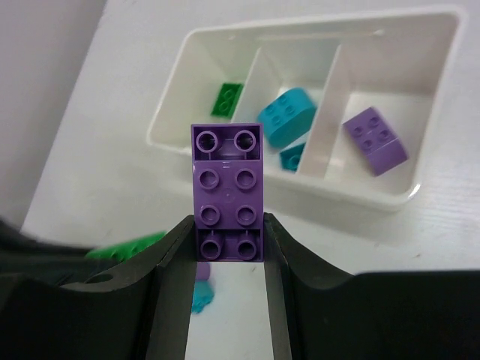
which way should the purple brick near (376, 139) move sideways to be horizontally centered in the image? select one please.
a. right
b. left
=> b. left
Is the green brick near (229, 94) to the left or right of the purple brick near (376, 139) in the image?
a. right
b. left
=> b. left
